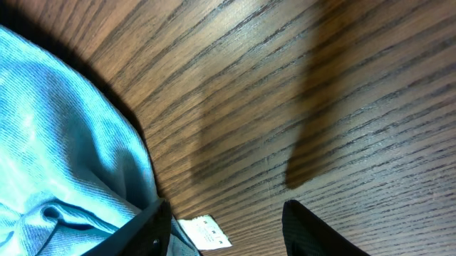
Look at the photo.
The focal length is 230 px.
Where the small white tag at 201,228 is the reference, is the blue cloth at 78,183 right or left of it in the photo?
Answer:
left
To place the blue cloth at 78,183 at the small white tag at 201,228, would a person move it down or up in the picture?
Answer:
down
